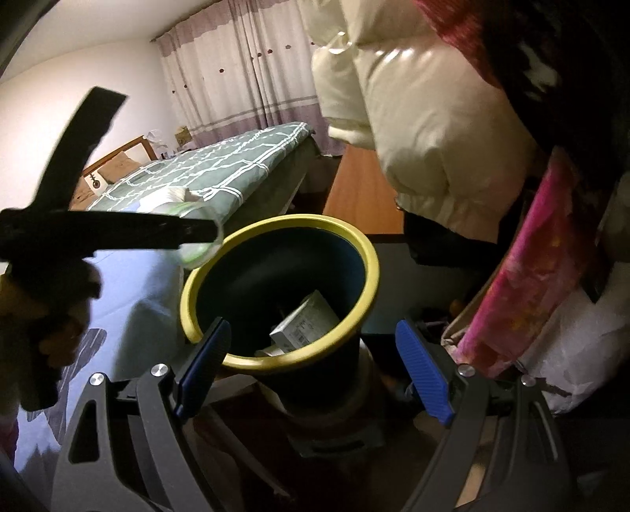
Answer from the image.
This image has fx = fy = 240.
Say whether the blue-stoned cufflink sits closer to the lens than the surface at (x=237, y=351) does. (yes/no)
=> not in the image
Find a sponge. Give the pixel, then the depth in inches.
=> not in the image
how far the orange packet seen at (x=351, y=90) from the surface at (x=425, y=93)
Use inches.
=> no orange packet in this image
